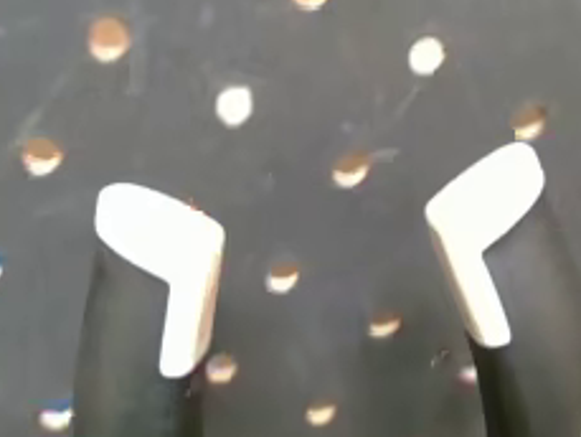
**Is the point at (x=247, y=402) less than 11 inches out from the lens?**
yes

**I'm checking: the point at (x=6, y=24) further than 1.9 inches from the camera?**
yes

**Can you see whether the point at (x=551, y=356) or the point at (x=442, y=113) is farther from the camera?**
the point at (x=442, y=113)

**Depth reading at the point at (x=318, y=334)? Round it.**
5 inches

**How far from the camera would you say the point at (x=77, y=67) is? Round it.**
4 inches

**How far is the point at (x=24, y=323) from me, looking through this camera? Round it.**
5 inches

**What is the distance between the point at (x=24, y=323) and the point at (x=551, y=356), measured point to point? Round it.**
3 inches

